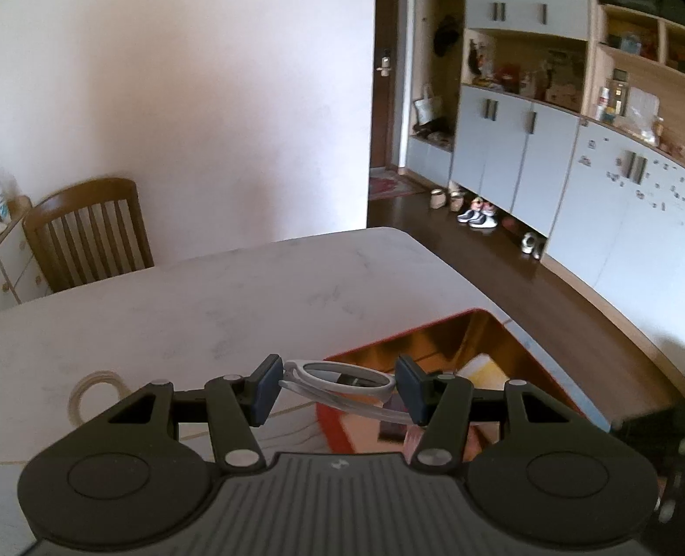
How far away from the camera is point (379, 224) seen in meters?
2.167

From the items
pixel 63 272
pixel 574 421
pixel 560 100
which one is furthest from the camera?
pixel 560 100

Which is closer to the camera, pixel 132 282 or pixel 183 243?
pixel 132 282

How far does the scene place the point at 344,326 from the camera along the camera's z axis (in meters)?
0.366

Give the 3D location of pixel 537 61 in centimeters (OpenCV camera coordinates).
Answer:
(134.2, -149.6, 159.1)

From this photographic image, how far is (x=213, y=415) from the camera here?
0.075m

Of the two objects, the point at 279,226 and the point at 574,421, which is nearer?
the point at 574,421

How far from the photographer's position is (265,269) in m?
0.448

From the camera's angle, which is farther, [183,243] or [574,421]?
[183,243]

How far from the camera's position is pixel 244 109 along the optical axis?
913 mm

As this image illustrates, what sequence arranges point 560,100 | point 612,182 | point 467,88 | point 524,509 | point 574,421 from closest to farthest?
point 524,509 < point 574,421 < point 612,182 < point 560,100 < point 467,88

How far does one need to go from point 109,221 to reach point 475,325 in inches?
41.44

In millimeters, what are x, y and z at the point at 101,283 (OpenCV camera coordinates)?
(-374, 6, 411)

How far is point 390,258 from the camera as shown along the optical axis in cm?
47.8

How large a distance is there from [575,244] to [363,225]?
1.261 m

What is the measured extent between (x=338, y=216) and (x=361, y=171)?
0.205m

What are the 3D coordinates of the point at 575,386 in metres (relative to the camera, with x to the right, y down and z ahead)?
(0.262, 0.120, 0.284)

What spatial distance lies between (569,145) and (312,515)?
6.573ft

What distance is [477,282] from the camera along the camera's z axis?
66.45 inches

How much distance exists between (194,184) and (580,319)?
74.57 inches

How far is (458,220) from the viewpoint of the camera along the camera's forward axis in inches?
89.18

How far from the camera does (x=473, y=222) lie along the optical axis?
2176 millimetres

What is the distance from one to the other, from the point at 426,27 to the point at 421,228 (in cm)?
185.3
